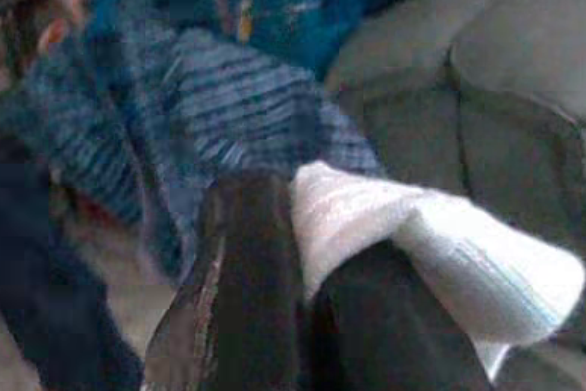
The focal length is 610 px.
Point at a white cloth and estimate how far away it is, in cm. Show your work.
Position in the image: (424, 246)
Endpoints: (294, 207), (561, 325)
Apparent span = sqrt((561 - 294)^2 + (325 - 207)^2) = 292 px
Actual span ≈ 3.3 cm
Distance from the camera = focal length * actual span / apparent span = 610 * 3.3 / 292 = 6.9 cm
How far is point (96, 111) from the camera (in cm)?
59.0
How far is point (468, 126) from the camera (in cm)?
79.7
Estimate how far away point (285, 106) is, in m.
0.576
